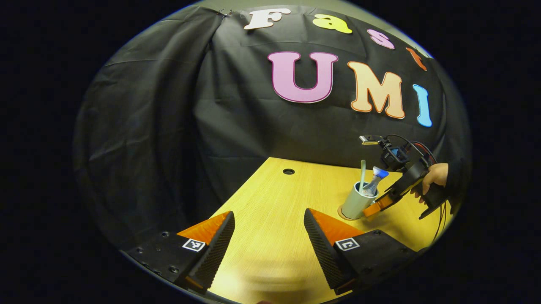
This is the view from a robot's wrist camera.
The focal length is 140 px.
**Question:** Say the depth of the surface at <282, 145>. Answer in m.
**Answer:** 0.693m from the camera.

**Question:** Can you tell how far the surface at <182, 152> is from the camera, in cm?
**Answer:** Roughly 67.9cm from the viewpoint.

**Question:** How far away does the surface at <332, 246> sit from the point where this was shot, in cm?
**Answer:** Close to 6.7cm.

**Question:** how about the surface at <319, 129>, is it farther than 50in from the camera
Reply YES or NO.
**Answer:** NO

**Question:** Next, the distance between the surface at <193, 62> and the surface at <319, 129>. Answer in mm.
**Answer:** Looks like 851mm.

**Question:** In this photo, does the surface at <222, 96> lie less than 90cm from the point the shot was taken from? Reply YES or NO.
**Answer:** YES

